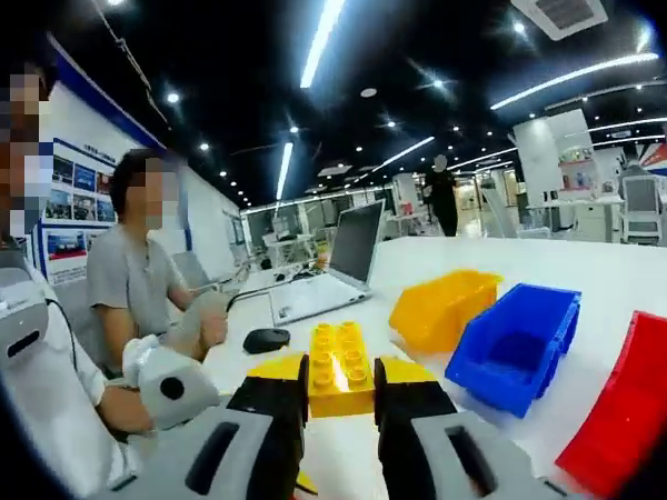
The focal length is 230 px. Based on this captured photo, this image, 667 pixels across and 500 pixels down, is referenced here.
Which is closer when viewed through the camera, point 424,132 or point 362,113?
point 362,113

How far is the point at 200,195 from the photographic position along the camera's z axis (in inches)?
158.73

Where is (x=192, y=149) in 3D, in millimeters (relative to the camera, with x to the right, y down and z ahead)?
(-2390, -1682, 3170)

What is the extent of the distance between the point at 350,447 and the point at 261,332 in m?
0.304

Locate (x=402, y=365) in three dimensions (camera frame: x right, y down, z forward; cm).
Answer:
(3.1, 5.3, 9.5)

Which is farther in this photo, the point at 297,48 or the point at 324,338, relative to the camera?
the point at 297,48

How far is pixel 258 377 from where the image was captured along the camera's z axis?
81 millimetres

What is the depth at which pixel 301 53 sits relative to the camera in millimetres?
1787

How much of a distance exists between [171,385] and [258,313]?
521mm

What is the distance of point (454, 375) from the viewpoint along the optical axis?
0.207 meters

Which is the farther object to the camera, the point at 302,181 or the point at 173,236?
the point at 302,181

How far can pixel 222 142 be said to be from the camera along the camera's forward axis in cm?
335.9

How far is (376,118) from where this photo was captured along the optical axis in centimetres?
343.9

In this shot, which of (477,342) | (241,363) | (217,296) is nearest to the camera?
(477,342)

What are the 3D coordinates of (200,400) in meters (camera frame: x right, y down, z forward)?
(-0.118, 0.133, 0.150)

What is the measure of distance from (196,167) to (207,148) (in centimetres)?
71.4

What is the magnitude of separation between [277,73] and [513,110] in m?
3.998

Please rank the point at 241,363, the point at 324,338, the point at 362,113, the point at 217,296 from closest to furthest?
the point at 324,338, the point at 241,363, the point at 217,296, the point at 362,113

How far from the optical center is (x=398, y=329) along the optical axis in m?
0.356

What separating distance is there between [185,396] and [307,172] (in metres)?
5.565

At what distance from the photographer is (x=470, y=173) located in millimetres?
4326

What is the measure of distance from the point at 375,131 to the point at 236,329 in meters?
4.307

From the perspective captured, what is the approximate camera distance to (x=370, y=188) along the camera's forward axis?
17.864ft
